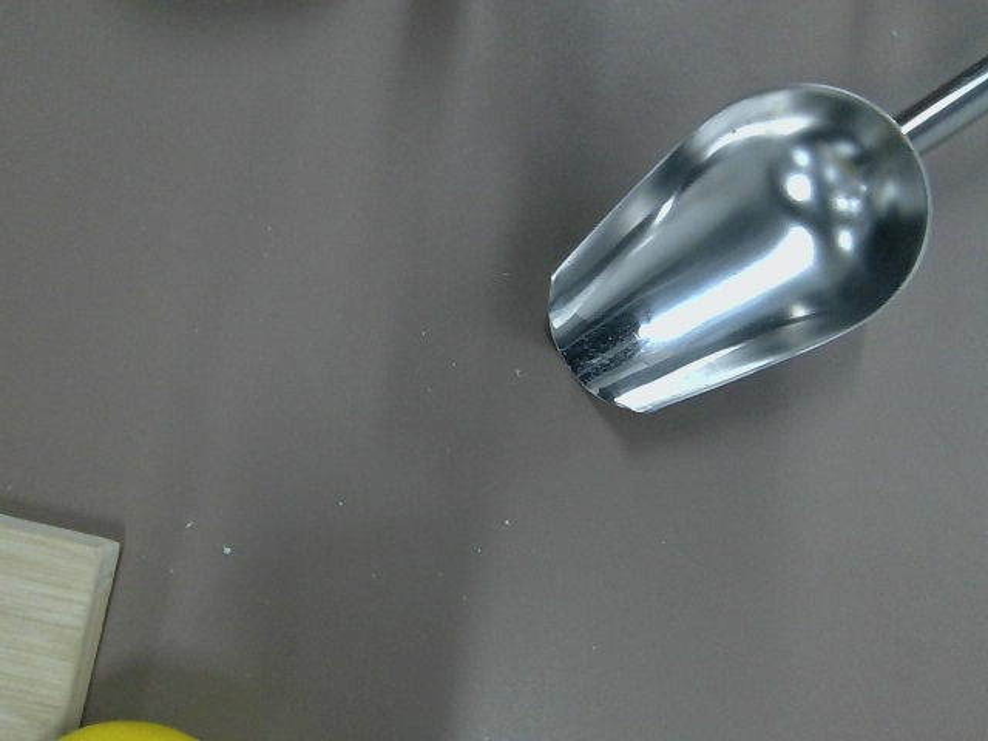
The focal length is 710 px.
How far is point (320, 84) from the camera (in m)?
0.32
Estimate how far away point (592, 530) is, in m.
0.30
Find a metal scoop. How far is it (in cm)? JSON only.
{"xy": [741, 246], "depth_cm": 28.2}
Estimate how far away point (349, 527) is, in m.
0.30
